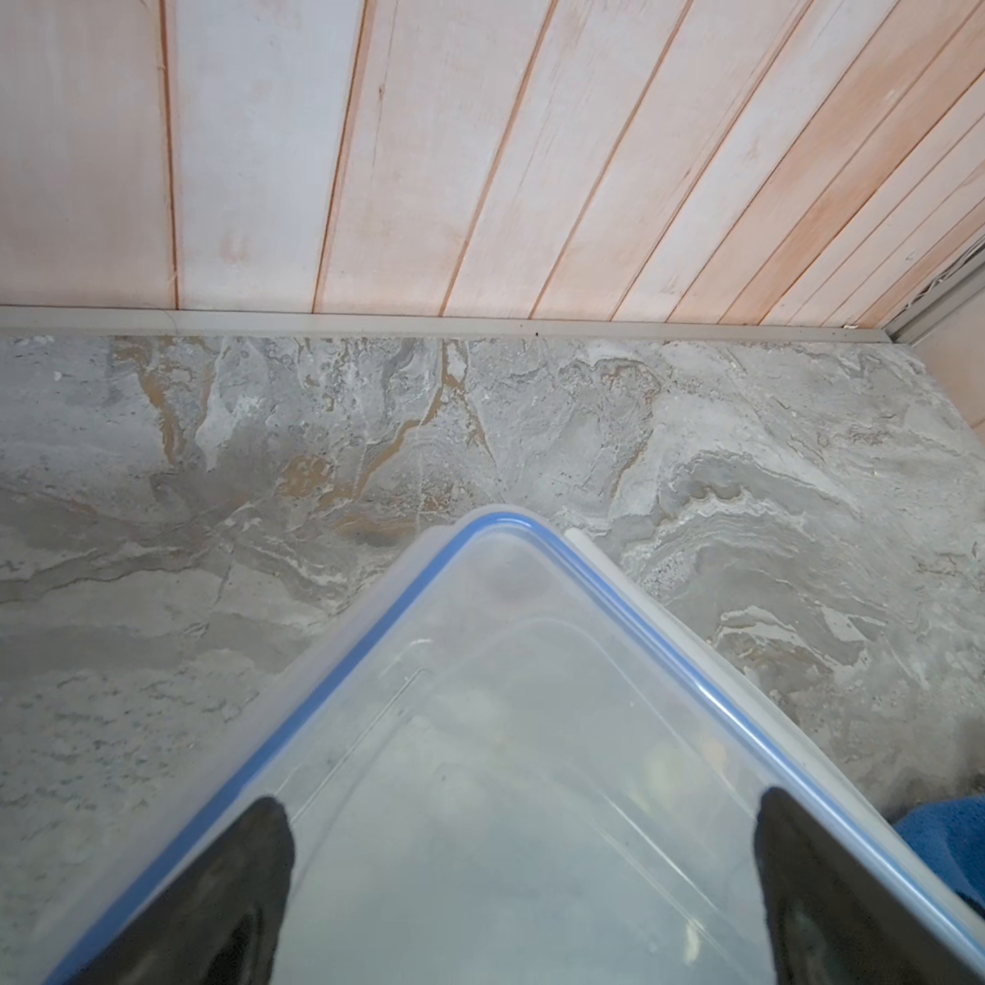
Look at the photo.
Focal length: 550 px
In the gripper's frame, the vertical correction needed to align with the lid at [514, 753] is 9 cm down.
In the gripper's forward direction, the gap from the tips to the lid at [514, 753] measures 9 cm.
